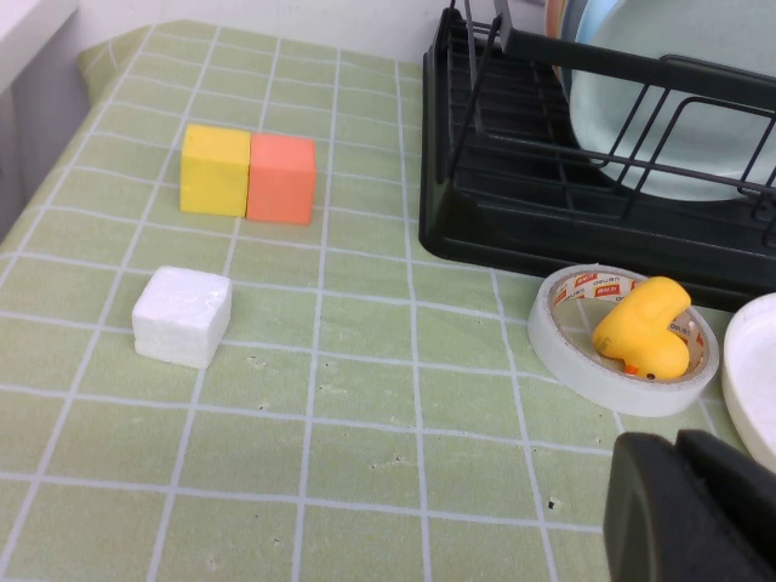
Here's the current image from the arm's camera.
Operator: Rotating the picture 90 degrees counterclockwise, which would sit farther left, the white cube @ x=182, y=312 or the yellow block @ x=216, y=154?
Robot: The yellow block
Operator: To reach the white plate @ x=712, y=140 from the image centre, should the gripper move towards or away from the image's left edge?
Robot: Away from
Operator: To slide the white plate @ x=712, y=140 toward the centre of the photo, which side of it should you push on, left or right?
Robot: Right
